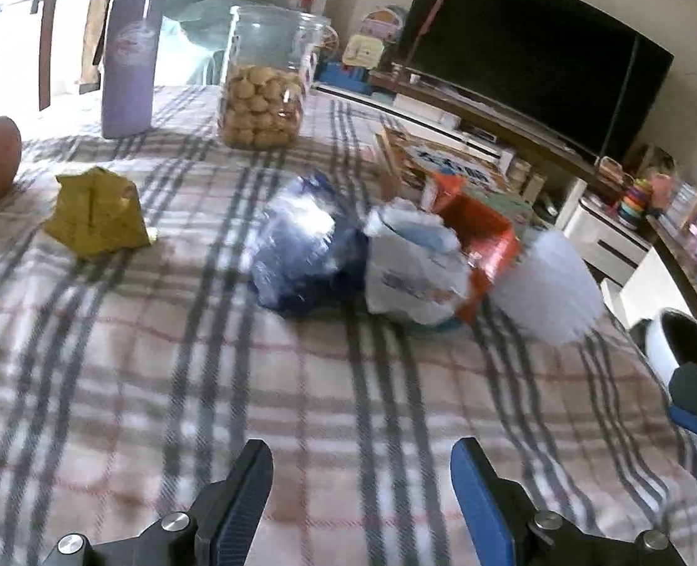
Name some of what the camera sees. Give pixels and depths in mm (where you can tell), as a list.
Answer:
- purple bottle (132, 59): 308 mm
- white foam fruit net (550, 290)
- yellow crumpled paper (101, 215): 173 mm
- TV (531, 53): 1378 mm
- cookie jar (266, 84): 340 mm
- blue crumpled bag (303, 246): 171 mm

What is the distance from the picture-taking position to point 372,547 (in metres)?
0.117

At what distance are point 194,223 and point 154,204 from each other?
4.6cm

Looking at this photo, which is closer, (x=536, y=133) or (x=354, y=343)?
(x=354, y=343)

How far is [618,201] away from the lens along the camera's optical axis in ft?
4.559

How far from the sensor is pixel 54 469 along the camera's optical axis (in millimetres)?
105

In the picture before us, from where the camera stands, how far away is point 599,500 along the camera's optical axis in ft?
0.452

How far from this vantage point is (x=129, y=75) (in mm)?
318

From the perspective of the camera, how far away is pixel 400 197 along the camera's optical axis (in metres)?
0.313

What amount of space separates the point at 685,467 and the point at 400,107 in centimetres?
178.0

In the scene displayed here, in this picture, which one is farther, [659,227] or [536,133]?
[536,133]

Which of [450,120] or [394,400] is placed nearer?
[394,400]

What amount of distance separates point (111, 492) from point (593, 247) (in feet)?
5.974

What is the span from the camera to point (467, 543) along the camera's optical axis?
0.403 feet

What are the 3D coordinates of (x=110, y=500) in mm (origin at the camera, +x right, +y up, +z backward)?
(-90, -75, -105)

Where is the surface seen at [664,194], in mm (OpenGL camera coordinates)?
(1299, 446, -1193)

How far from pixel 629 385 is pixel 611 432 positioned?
50 millimetres

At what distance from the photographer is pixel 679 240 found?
94.9cm
